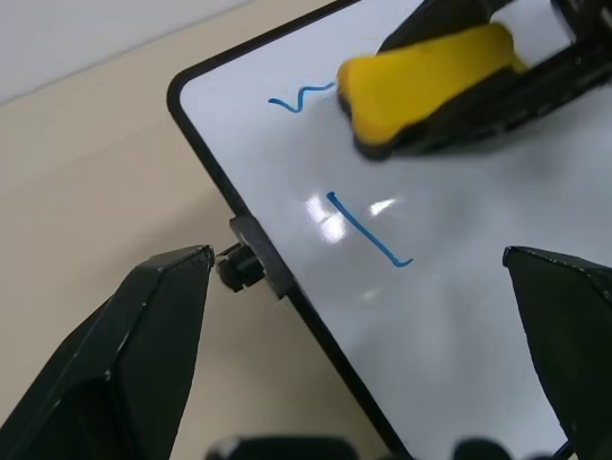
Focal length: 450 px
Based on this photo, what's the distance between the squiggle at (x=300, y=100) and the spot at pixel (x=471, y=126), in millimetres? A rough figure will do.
68
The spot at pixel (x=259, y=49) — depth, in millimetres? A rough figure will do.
183
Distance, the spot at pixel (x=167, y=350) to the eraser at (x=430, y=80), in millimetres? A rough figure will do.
125
